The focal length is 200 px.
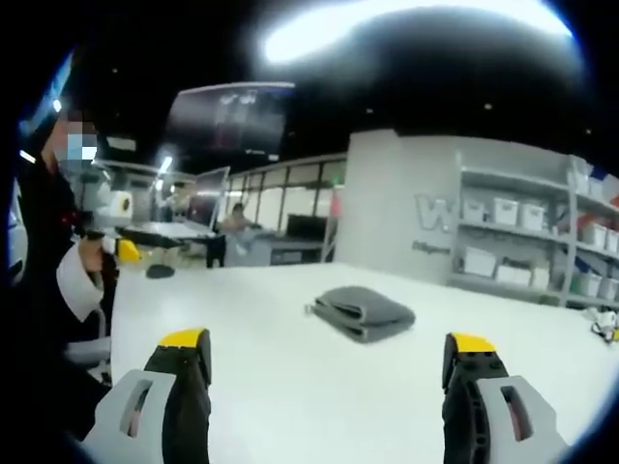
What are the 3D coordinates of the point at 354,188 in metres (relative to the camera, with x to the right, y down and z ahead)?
(0.469, -0.775, 2.967)

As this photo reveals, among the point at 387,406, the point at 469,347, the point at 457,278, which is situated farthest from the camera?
the point at 457,278

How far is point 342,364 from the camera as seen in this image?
0.273 m

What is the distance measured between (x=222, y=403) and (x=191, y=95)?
1.078 metres

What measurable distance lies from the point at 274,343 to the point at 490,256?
2.333 metres

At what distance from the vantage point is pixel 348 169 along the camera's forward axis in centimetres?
301.6

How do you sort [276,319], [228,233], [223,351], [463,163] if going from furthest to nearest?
[228,233]
[463,163]
[276,319]
[223,351]

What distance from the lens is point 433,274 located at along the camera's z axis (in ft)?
7.845

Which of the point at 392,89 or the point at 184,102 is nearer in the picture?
the point at 184,102

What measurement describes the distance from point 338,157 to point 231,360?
4.030m

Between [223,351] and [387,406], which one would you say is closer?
[387,406]

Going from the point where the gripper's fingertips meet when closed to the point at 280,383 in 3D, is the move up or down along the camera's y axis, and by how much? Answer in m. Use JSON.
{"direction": "down", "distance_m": 0.126}

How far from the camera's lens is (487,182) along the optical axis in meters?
1.717

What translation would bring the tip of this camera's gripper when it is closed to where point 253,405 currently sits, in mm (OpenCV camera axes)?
(-87, 126, 35)

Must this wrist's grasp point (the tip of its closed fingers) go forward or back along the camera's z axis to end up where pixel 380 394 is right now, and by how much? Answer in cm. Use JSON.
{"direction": "forward", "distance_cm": 7.6}

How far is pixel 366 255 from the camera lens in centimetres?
288.9

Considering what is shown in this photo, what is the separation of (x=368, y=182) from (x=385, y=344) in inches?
110.16

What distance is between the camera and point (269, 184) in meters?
5.123

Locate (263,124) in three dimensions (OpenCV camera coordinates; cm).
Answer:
(-22.1, -43.5, 65.2)

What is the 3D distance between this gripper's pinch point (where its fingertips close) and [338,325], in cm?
29.3

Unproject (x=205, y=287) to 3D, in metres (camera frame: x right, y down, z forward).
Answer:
(-0.323, 0.128, 0.490)

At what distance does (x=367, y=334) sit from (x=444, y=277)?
2.477m

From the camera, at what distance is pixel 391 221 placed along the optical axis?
2.758 m

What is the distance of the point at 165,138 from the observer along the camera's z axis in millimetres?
636

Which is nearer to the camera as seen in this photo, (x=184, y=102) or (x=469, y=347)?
(x=469, y=347)

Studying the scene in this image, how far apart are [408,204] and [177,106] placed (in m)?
2.743

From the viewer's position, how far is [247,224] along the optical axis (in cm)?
288.8
